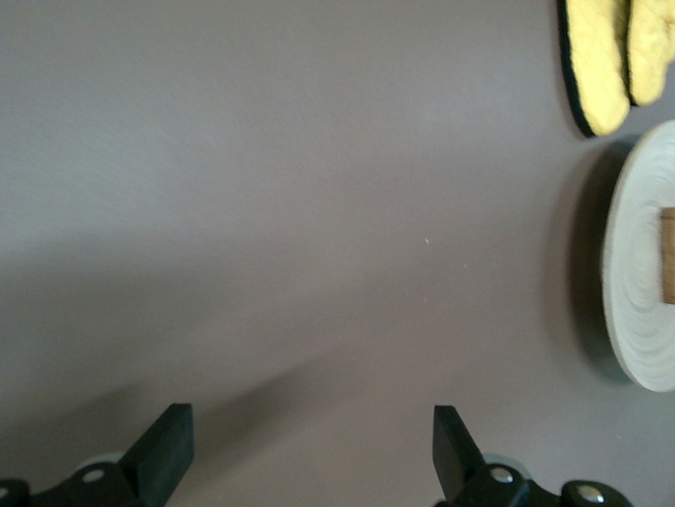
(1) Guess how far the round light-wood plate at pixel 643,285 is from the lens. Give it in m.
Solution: approx. 0.456 meters
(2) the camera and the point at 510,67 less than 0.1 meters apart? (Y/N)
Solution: N
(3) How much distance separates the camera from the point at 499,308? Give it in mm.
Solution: approx. 352 millimeters
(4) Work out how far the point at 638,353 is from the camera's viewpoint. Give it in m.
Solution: approx. 0.435 meters
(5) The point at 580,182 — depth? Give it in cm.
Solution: approx. 41.0 centimeters
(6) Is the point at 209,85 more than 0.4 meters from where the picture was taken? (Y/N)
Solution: N
